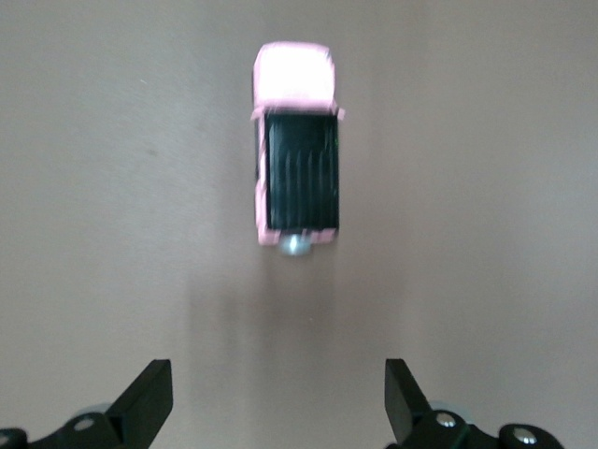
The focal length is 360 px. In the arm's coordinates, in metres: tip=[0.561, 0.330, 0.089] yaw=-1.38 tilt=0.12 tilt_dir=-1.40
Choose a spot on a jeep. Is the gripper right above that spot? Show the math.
Jeep: at (296, 150)
Spot straight below the gripper: (272, 308)
Offset right in the image ≈ 0.015 m
Offset up in the image ≈ 0.102 m
Image right, in the arm's axes = (cos(yaw), sin(yaw)) = (cos(-1.38), sin(-1.38)) = (0.190, -0.982)
Image up, in the arm's axes = (-sin(yaw), cos(yaw)) = (0.982, 0.190)
Move = offset right · image right + offset up · image up = 0.015 · (0.190, -0.982) + 0.102 · (0.982, 0.190) = (0.103, 0.005) m
New position = tip + move = (0.561, 0.330) + (0.103, 0.005) = (0.664, 0.335) m
Length of the move = √(0.103² + 0.005²) = 0.103 m
Lined up (within 0.02 m)? 0.103 ≥ 0.02, so no
